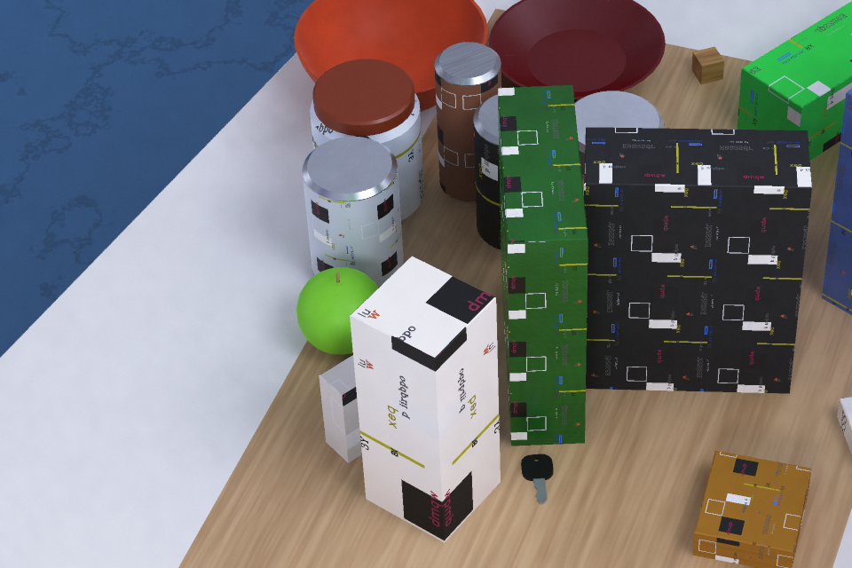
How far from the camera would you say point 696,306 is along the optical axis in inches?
66.30

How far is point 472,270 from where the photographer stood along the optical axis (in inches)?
72.89

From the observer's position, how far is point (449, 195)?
75.07 inches

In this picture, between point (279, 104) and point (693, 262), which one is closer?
point (693, 262)

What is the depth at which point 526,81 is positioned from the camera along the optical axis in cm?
199.5

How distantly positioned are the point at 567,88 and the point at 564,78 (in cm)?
33.3

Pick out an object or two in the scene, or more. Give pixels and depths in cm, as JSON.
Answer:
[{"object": "can", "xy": [353, 208], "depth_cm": 176.5}, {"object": "box", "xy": [428, 397], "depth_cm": 155.1}]

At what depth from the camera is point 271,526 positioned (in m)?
1.672

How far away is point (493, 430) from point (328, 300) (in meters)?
0.186

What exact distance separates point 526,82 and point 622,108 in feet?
0.337

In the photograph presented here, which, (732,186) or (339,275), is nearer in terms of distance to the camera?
(732,186)

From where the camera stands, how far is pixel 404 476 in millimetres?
1633

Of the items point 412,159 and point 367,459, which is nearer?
point 367,459

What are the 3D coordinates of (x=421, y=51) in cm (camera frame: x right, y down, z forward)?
(-0.4, -20.6, 204.0)

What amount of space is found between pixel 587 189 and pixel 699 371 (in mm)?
203

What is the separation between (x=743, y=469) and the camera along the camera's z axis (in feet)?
5.442

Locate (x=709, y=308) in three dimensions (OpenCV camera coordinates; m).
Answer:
(0.207, 0.018, 1.684)

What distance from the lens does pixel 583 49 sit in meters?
2.037
